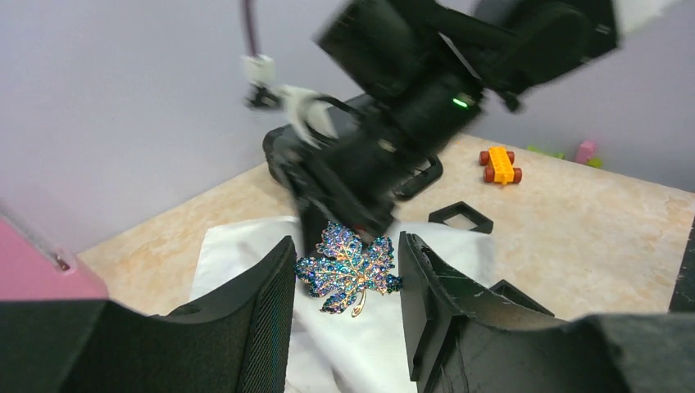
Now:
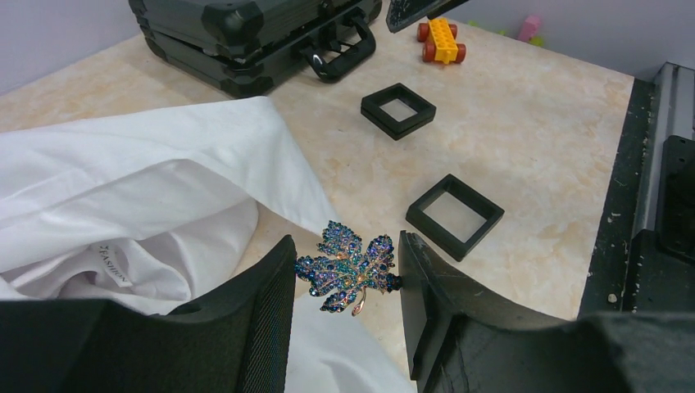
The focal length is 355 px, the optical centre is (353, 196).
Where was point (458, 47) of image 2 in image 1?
[515, 170]
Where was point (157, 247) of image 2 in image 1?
hidden
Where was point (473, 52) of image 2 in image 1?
[530, 174]
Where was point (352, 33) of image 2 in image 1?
[423, 160]
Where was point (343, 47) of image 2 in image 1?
[416, 172]
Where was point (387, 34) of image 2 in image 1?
[452, 160]
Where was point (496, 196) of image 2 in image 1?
[549, 301]
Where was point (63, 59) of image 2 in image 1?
[213, 182]
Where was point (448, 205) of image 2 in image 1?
hidden
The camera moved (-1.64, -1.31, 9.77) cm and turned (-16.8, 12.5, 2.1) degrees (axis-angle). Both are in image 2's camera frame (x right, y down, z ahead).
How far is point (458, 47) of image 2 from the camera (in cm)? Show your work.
Match in image 1: (515, 170)
Lens distortion: small
Corrected for the turn = (515, 170) rotated by (16.8, -12.5, -2.1) degrees = (433, 61)
Shift in x = 433 - 458 = -25 px
Pixels from centre = 433 - 353 = 80 px
Depth = (focal length * move right - pixels from centre * move ahead) / shift = (355 * (-1.64) - 80 * 9.77) / (-25) = (-582.2 - 781.6) / (-25) = -1363.8 / (-25) = 54.6 cm
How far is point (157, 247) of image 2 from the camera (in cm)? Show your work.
Match in image 1: hidden, so can't triangulate
Estimated depth: about 25.1 cm
